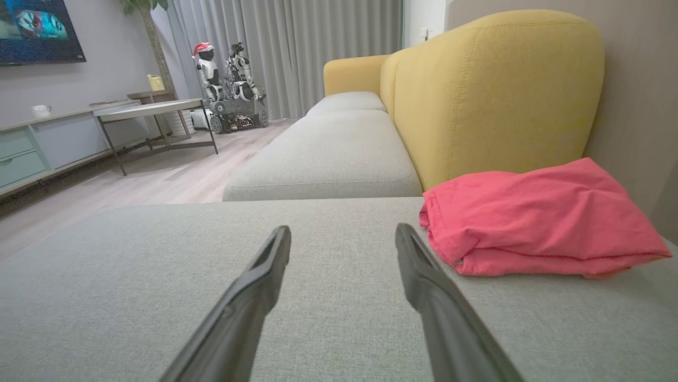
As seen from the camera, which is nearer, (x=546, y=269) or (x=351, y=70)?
(x=546, y=269)

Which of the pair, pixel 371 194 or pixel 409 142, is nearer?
pixel 371 194

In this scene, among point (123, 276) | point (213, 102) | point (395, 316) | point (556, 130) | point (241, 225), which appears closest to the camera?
point (395, 316)

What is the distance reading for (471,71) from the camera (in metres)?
0.498

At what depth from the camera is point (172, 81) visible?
2995 mm

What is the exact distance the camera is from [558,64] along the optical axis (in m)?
0.462

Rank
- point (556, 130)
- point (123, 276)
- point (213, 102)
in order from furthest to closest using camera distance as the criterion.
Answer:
1. point (213, 102)
2. point (556, 130)
3. point (123, 276)

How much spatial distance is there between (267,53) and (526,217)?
12.869ft

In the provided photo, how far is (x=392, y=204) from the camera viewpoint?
459mm

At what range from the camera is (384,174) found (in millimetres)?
687

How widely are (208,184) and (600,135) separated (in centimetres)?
180.3

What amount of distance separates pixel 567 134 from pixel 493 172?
297 mm

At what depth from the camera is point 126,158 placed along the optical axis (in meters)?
2.468

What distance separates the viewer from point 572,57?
45.5cm

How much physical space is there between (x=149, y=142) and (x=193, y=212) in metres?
2.713

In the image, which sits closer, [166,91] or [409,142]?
[409,142]

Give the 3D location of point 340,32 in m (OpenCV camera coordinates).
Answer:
(0.019, -2.268, 3.260)

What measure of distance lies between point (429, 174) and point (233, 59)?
11.181ft

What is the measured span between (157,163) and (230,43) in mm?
2126

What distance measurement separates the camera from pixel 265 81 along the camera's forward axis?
3562mm

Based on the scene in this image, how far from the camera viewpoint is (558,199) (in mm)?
284

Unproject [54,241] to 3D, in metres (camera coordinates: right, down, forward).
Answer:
(-0.526, 0.054, 0.458)

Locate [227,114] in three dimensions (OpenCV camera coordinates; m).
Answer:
(-1.366, -1.190, 3.171)
